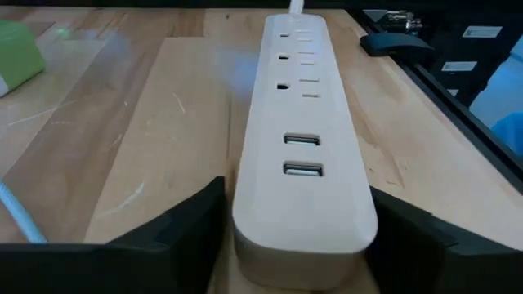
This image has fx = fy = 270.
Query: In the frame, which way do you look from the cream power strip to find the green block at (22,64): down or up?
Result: up
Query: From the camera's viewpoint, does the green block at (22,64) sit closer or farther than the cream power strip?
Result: farther
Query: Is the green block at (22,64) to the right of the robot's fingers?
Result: No
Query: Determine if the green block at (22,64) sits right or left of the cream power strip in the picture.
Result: left
